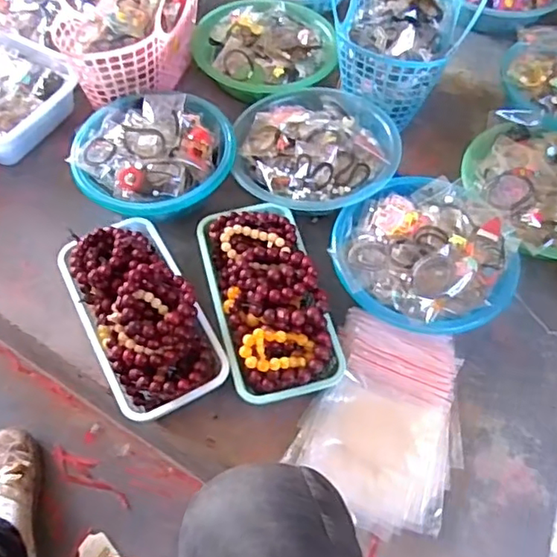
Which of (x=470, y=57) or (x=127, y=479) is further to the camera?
(x=470, y=57)

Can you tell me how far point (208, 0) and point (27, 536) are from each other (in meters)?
1.001

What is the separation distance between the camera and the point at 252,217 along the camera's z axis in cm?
73.4

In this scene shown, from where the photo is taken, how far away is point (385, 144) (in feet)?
2.623

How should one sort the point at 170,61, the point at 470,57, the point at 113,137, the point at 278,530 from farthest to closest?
1. the point at 470,57
2. the point at 170,61
3. the point at 113,137
4. the point at 278,530

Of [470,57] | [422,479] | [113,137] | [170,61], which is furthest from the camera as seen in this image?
[470,57]

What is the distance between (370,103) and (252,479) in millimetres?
598

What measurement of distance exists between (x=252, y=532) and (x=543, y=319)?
1.680 feet

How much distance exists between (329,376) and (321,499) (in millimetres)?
240

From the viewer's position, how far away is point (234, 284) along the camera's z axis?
26.73 inches

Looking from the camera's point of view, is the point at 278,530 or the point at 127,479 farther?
the point at 127,479

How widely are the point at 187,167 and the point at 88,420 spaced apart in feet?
1.310

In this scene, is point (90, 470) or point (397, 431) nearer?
point (397, 431)

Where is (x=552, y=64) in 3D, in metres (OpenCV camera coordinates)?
(0.426, -0.333, 0.886)

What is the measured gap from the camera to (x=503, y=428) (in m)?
0.677

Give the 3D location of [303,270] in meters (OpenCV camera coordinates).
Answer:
(0.029, -0.009, 0.665)

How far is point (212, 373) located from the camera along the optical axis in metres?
0.645

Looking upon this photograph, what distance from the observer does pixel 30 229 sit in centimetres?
78.2

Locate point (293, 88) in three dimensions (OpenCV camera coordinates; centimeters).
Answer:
(2.3, -29.7, 88.7)

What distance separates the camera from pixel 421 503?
0.615 meters

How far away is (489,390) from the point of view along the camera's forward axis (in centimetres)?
69.7

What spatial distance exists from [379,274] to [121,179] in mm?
358

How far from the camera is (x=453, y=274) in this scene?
26.51 inches
